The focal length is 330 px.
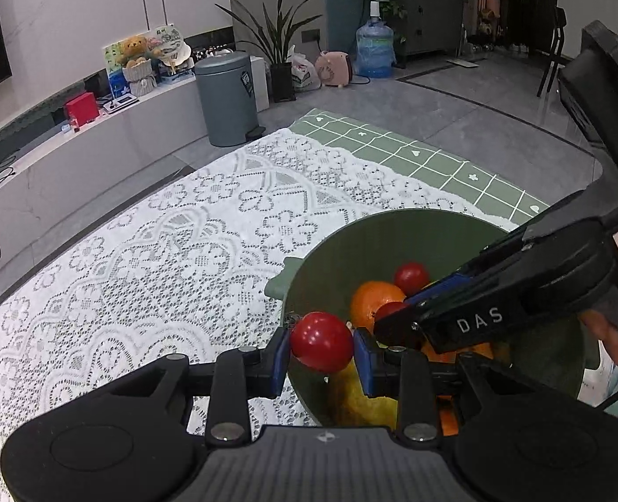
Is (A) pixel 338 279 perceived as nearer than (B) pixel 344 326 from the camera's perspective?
No

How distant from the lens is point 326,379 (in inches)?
7.87

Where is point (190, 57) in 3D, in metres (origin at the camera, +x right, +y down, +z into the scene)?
(-0.607, -0.968, 1.371)

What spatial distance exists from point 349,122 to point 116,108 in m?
1.185

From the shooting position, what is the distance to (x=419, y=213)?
0.246m

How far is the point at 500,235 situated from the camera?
0.224 m

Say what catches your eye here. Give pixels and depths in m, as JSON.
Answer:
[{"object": "red cherry tomato", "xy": [322, 342], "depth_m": 0.142}]

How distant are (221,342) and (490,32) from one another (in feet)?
16.648

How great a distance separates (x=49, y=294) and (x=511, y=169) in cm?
154.8

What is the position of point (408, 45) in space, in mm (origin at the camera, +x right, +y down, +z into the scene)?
(782, -1664, 2191)

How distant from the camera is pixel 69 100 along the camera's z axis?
112.3 cm

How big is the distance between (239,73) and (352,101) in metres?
0.762

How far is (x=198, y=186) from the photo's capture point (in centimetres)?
44.3

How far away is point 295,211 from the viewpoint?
0.385m

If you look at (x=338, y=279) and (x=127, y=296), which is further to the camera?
(x=127, y=296)

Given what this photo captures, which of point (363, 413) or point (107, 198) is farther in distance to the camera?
point (107, 198)

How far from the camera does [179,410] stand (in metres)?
0.073

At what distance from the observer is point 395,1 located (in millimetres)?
1888
